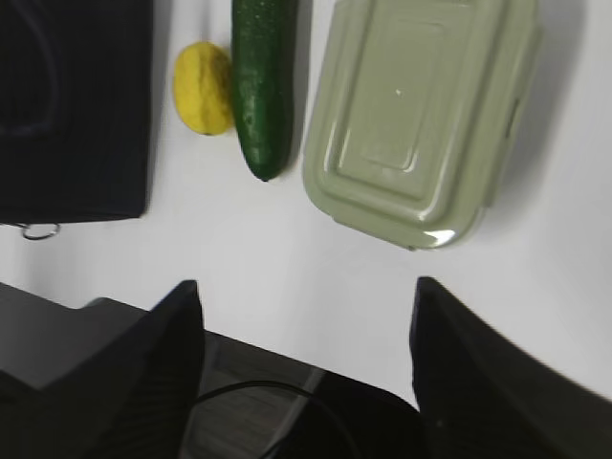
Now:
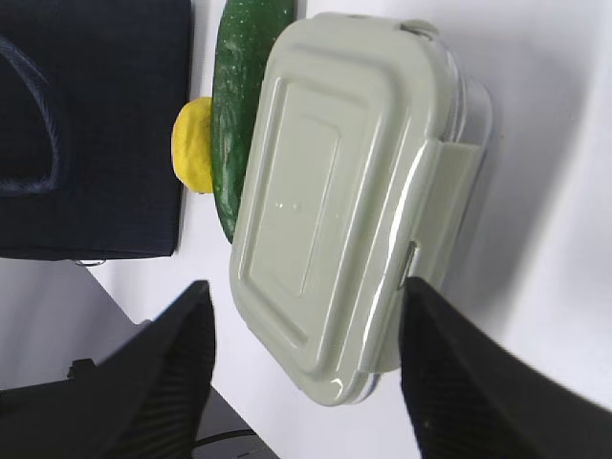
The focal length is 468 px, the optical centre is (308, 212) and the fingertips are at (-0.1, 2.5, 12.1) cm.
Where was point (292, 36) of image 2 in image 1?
out of view
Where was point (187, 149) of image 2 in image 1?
[201, 87]
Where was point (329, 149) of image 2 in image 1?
[432, 43]
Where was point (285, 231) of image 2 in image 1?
[389, 115]
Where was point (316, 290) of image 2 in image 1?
[429, 156]
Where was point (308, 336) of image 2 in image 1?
[423, 194]
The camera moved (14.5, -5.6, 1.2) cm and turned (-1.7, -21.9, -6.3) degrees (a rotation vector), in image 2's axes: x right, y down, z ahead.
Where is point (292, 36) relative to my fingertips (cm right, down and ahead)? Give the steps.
In image 1: out of view, so can't triangulate
Depth ≈ 19.3 cm
Right of the camera = (x - centre x) * depth / focal length = (292 - 308) * 19.3 / 468 = -0.7 cm
Down from the camera = (y - centre y) * depth / focal length = (36 - 212) * 19.3 / 468 = -7.3 cm
Offset = (right, down, depth) - fingertips = (-0.7, -7.3, 19.3) - (-0.1, 2.5, 12.1) = (-0.6, -9.8, 7.2) cm
Would the fingertips close on that exact spot? no
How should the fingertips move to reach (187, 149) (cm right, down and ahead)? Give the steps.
In image 1: (201, 87)
Lens distortion: small
Without the rotation = (201, 87) rotated by (1.7, 21.9, 6.3) degrees = (397, 72)
Shift in x = 397 - 187 = 210 px
Pixels from centre = 397 - 308 = 89 px
Depth = (focal length * move right - pixels from centre * move ahead) / shift = (468 * 14.5 - 89 * 1.2) / 210 = (6786 - 106.8) / 210 = 6679.2 / 210 = 31.8 cm
Right of the camera = (x - centre x) * depth / focal length = (187 - 308) * 31.8 / 468 = -8.2 cm
Down from the camera = (y - centre y) * depth / focal length = (149 - 212) * 31.8 / 468 = -4.3 cm
Offset = (right, down, depth) - fingertips = (-8.2, -4.3, 31.8) - (-0.1, 2.5, 12.1) = (-8.1, -6.8, 19.7) cm
Would the fingertips close on that exact spot? no
